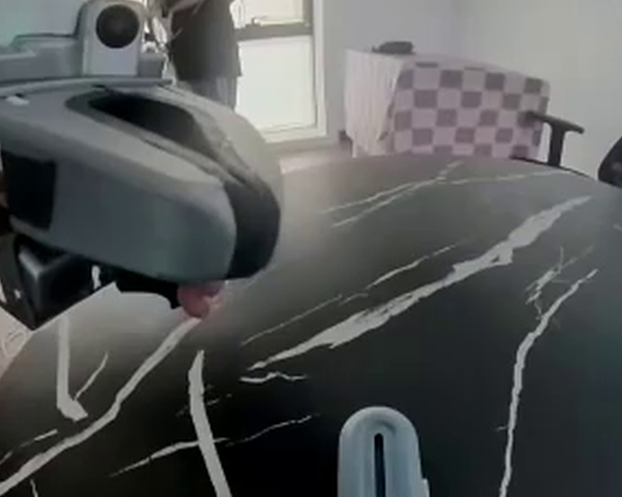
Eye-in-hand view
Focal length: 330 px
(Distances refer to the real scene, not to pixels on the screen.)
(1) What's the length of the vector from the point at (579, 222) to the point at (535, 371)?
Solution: 21.3cm
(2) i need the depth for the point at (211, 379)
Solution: 15.7cm
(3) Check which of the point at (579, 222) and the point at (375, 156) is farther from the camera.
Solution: The point at (375, 156)
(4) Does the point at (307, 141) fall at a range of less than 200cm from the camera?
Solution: Nope
